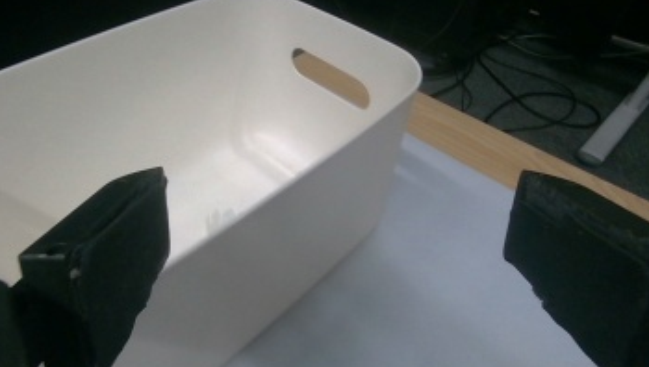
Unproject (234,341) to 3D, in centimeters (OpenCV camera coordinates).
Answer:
(-5.4, 9.5, 24.2)

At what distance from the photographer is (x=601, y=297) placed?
7.0 centimetres

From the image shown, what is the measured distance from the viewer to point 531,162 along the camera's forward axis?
431 millimetres

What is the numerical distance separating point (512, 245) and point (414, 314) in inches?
8.48

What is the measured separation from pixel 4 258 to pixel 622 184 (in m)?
1.487

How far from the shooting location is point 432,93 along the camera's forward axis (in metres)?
1.546

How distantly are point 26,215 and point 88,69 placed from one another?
0.376ft

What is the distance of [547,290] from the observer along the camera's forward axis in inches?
3.27

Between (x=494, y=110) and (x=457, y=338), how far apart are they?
1.357m

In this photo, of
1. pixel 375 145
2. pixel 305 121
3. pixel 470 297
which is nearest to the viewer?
pixel 375 145

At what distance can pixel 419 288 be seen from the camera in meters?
0.306

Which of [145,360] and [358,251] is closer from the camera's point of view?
[145,360]

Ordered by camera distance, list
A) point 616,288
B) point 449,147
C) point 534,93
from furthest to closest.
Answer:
point 534,93
point 449,147
point 616,288

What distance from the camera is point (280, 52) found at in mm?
333

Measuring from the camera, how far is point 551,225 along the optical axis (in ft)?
0.265

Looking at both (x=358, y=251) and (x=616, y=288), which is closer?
(x=616, y=288)

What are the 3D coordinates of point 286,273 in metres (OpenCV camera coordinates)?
(-0.022, 0.052, 0.236)

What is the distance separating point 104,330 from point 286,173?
31.0 centimetres

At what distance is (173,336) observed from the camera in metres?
0.182

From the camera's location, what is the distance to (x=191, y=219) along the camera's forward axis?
1.099 ft

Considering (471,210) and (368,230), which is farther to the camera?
(471,210)

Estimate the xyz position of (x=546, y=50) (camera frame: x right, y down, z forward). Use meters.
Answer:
(0.935, -0.563, 1.747)

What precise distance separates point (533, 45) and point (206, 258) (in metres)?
1.975
